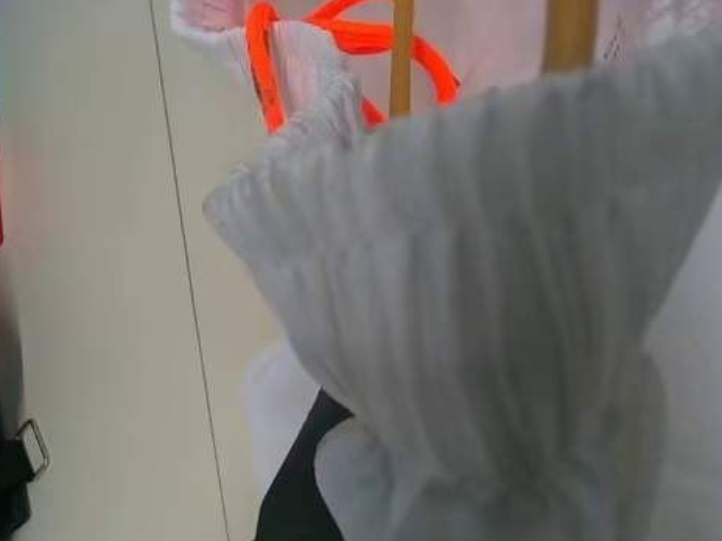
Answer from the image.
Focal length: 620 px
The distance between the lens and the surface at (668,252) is 3 inches.
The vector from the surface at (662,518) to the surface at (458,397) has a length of 5 inches.
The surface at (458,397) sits 3 inches from the camera.
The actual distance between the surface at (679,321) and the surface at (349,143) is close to 5 inches.
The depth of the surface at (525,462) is 3 inches.
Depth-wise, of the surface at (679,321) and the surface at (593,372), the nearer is the surface at (593,372).
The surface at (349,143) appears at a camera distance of 3 inches.
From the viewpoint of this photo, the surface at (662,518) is 6 inches away.
